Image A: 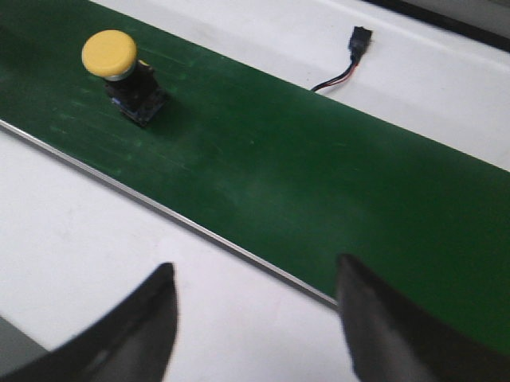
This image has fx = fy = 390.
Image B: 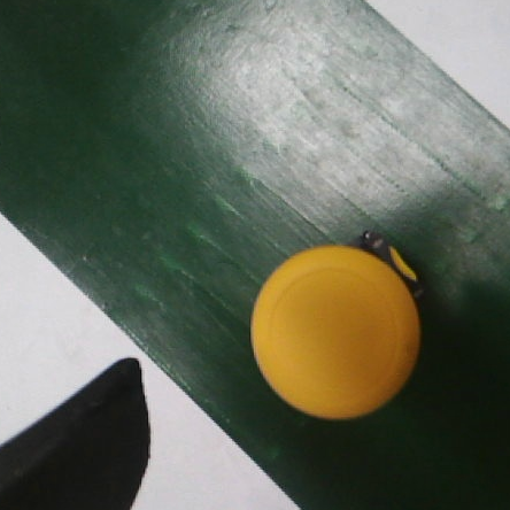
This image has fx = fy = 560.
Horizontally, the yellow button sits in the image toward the right.
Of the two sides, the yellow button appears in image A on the left.
